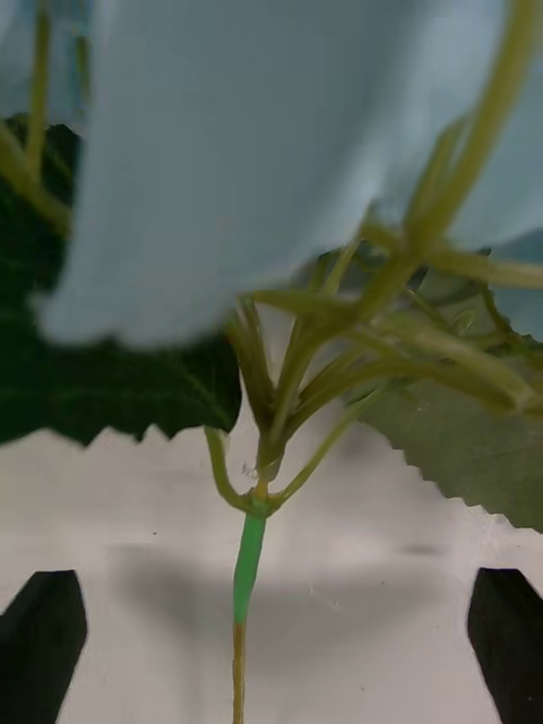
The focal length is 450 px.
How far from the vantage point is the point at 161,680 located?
5.50 inches

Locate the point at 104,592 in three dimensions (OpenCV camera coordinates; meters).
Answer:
(-0.047, 0.067, 0.129)

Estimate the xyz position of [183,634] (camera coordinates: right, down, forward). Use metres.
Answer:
(-0.025, 0.082, 0.134)

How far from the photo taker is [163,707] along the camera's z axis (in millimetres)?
144

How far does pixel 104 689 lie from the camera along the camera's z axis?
14.2 centimetres

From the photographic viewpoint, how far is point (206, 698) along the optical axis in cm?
14.2

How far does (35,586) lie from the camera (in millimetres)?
88

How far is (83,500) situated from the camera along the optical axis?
0.120 m

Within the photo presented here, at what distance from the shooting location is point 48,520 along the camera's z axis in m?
0.122

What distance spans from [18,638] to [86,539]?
0.046 metres

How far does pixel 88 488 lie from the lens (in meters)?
0.118

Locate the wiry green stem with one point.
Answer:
(249,559)
